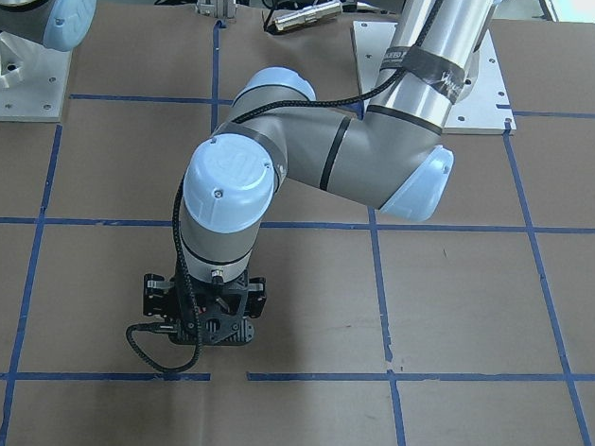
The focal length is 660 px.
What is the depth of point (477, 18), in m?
0.597
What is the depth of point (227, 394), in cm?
83.9
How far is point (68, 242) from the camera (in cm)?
94.5
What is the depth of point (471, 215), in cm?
100.0
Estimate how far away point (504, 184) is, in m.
1.036
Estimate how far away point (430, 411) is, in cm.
84.3
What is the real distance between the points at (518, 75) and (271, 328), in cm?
66.7
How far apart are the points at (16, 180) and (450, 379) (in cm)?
69.1
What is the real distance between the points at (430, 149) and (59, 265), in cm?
55.2
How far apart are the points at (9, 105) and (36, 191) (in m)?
0.171
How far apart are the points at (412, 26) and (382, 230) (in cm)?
41.8
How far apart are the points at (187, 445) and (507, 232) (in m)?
0.564
